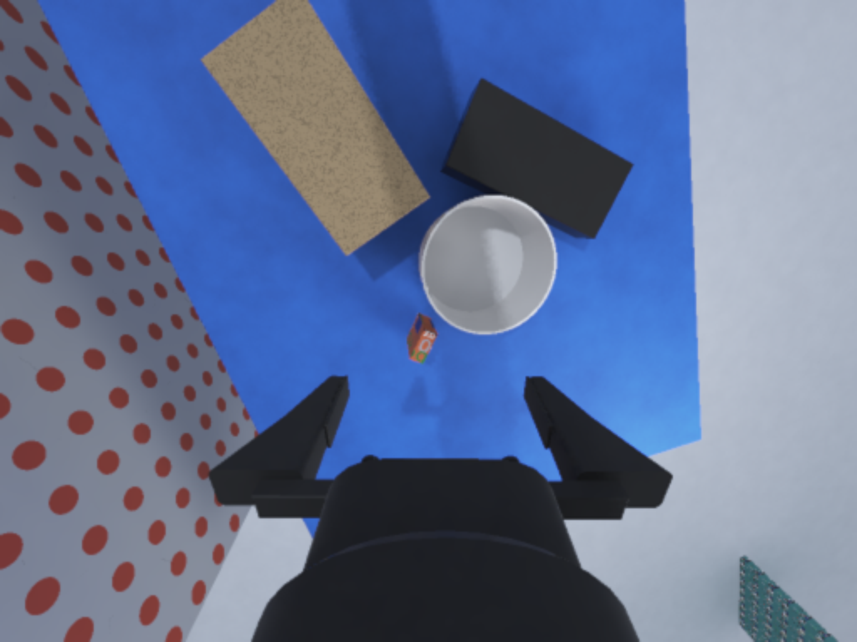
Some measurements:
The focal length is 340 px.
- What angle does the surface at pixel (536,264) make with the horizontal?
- Around 87 deg.
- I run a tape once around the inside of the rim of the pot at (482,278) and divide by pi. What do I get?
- Around 11.2 centimeters.
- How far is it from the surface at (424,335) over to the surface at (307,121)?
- Around 18.1 centimeters.
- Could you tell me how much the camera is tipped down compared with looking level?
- Around 73 deg.
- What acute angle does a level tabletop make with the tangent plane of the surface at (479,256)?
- Around 0 deg.
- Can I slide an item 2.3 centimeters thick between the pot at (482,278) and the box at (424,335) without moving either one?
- No.
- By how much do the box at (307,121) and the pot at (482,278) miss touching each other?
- Around 1.8 centimeters.
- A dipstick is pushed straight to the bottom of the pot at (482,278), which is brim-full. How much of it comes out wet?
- Around 6.2 centimeters.
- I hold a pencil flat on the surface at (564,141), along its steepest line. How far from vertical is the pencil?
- Around 90 deg.
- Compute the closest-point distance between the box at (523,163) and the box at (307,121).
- Around 3.0 centimeters.
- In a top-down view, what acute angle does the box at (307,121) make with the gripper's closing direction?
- Around 56 deg.
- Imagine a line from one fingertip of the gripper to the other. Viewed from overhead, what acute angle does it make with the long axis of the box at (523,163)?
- Around 23 deg.
